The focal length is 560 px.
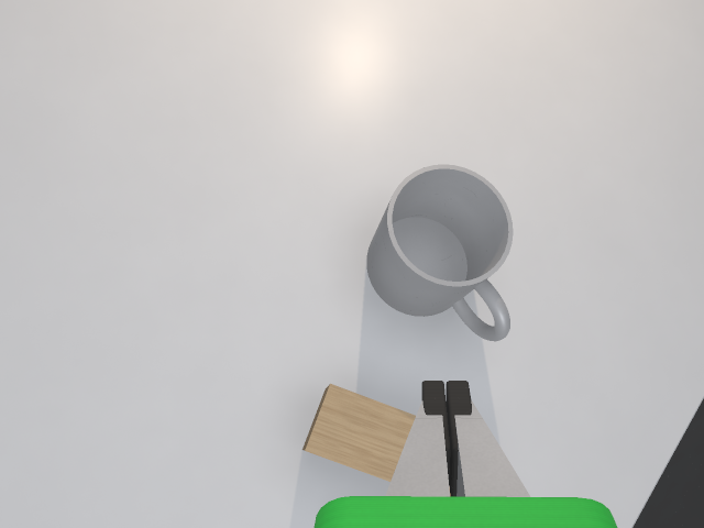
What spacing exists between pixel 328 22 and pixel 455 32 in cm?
11.1

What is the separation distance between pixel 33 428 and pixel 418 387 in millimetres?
240

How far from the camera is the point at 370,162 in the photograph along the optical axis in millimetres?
433

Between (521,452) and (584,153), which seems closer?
(521,452)

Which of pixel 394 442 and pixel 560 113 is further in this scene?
pixel 560 113

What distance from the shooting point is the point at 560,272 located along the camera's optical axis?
0.42 meters

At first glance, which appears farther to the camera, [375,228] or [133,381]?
[375,228]

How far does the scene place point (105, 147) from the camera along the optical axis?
411 mm

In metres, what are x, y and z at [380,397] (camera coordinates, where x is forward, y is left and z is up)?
(0.381, -0.020, -0.091)

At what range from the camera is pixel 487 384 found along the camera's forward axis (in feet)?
1.29

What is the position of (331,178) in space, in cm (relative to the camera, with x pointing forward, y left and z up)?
(42.5, 1.5, 6.4)

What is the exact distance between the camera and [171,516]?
34.6cm

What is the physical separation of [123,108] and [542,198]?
1.071ft

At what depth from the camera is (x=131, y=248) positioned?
1.285 ft

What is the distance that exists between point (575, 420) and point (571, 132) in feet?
0.78

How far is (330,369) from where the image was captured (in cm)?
38.3

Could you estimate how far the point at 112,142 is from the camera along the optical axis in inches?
16.24
